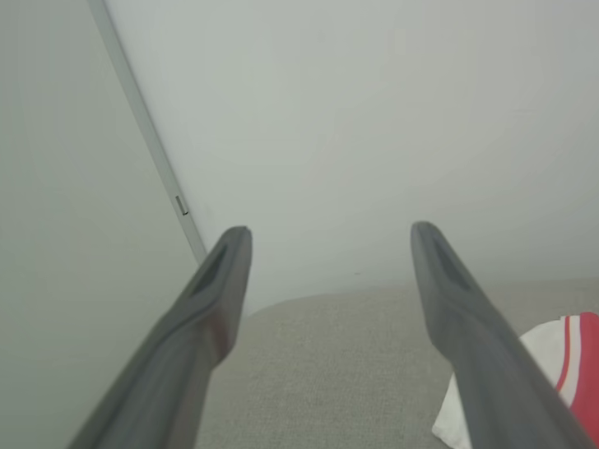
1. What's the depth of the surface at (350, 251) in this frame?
Looks like 67.1 cm.
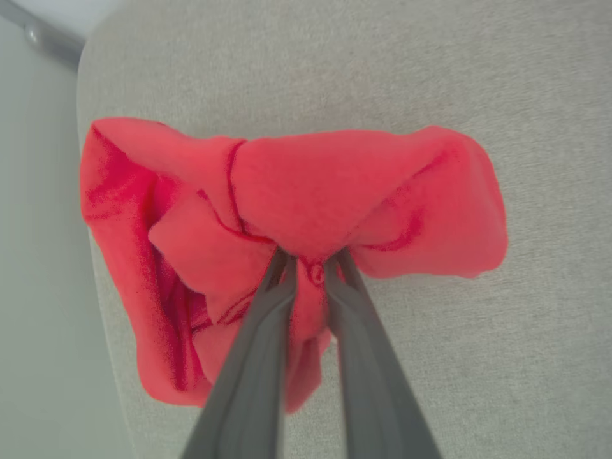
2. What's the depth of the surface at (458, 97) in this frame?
Looks like 22.8 cm.
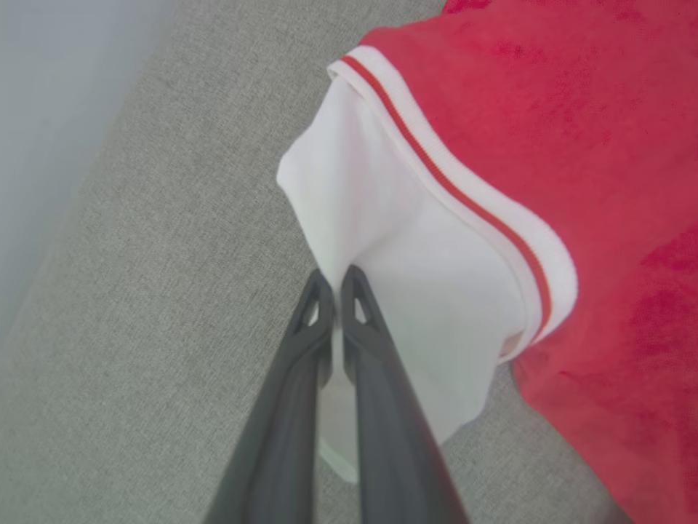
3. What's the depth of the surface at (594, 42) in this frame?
Looks like 15.8 cm.
